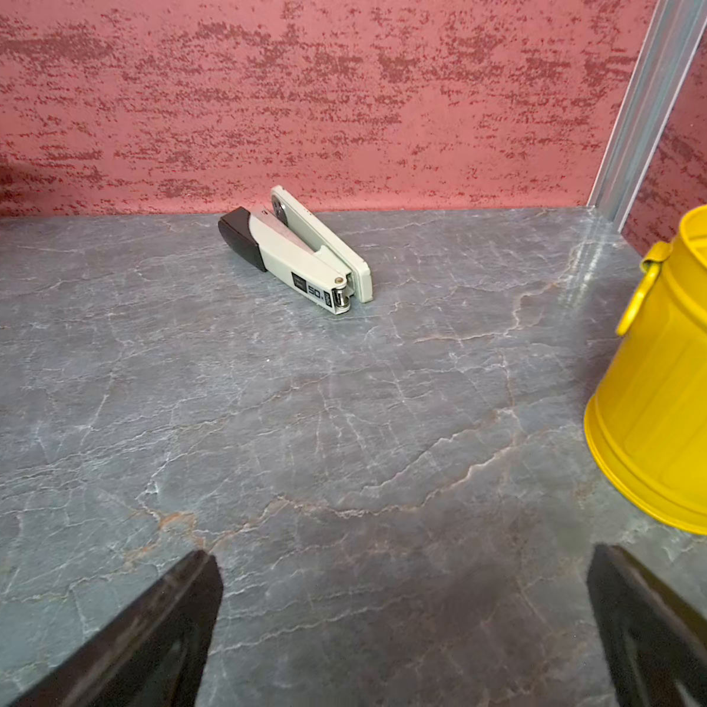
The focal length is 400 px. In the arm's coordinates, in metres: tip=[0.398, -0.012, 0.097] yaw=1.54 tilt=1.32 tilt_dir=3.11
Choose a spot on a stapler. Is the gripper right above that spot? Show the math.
Stapler: at (290, 246)
Spot straight below the gripper: (398, 669)
Error right in the picture ~ -0.086 m
Error up in the picture ~ 0.238 m
Picture right, in the arm's axes = (cos(yaw), sin(yaw)) = (cos(1.54), sin(1.54)) = (0.031, 1.000)
Picture up, in the arm's axes = (-sin(yaw), cos(yaw)) = (-1.000, 0.031)
Move = error right * picture right + error up * picture up = -0.086 * (0.031, 1.000) + 0.238 * (-1.000, 0.031) = (-0.241, -0.079) m
Target = tip + move = (0.398, -0.012) + (-0.241, -0.079) = (0.157, -0.091) m
Length of the move = sqrt((-0.241)**2 + (-0.079)**2) = 0.254 m
Lined up (within 0.02 m)? 0.254 >= 0.02, so no
